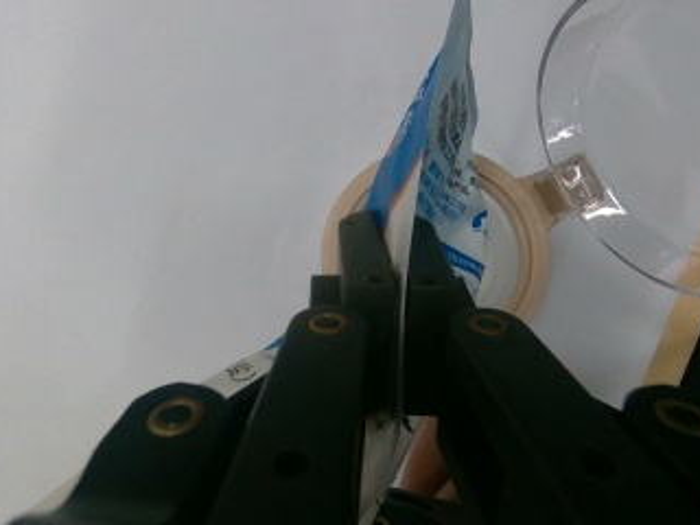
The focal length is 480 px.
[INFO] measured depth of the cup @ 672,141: 0.25 metres
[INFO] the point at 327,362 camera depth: 0.07 metres
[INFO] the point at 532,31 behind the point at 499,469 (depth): 0.20 metres
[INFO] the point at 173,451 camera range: 0.06 metres
